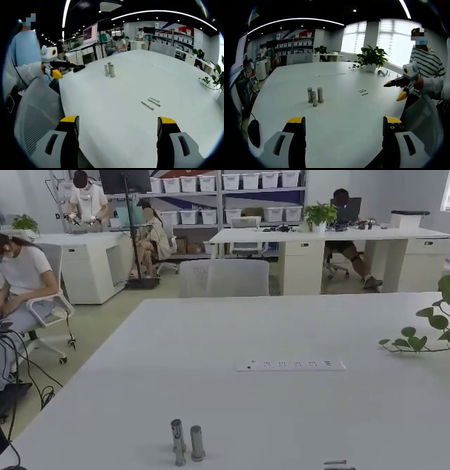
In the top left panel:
Could you estimate how far the cotter pins at [154, 102] is from the camera (centimetres)? Round it. 23 centimeters
How much distance separates the camera from the spot at pixel [96, 23] (centimetres)? Round it. 59 centimeters
How far is the spot at pixel [91, 55] from me, looking through this camera (centimetres)? Round it. 229 centimeters
Which lies at the greater depth: the spot at pixel [91, 90] or the spot at pixel [160, 111]? The spot at pixel [91, 90]
